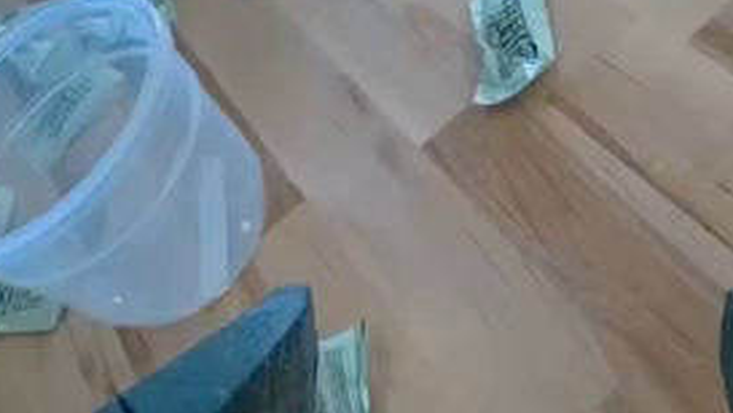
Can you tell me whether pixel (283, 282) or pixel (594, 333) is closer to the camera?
pixel (594, 333)
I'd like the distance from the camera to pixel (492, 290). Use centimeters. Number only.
27.4
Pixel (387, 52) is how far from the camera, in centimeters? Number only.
35.3
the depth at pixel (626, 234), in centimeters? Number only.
26.2
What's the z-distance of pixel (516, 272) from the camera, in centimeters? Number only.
27.4
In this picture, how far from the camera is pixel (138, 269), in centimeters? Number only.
29.4
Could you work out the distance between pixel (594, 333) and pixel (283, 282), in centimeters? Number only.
11.6
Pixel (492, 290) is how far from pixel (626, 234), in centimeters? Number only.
4.5
